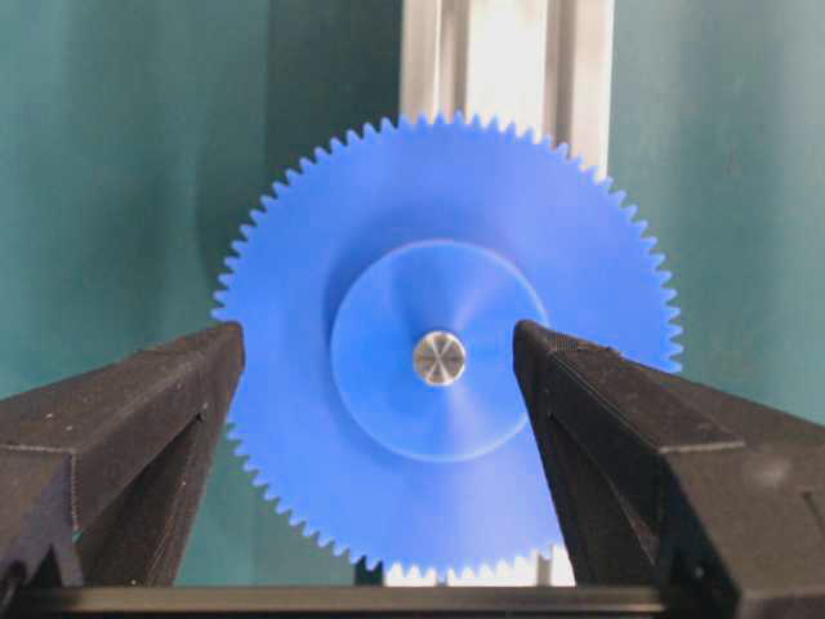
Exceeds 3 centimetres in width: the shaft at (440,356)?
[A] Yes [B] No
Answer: [B]
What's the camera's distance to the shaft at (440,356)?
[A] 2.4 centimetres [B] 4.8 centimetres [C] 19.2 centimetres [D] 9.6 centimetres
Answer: [C]
